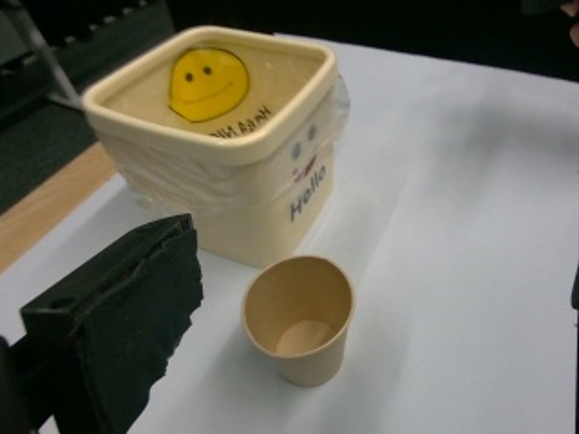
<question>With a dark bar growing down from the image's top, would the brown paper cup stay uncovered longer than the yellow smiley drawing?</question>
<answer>yes</answer>
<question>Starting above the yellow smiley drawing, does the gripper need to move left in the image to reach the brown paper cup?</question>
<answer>no</answer>
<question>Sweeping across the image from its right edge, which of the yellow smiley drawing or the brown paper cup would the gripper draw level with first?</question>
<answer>the brown paper cup</answer>
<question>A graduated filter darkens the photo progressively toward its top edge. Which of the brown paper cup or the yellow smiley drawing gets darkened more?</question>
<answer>the yellow smiley drawing</answer>
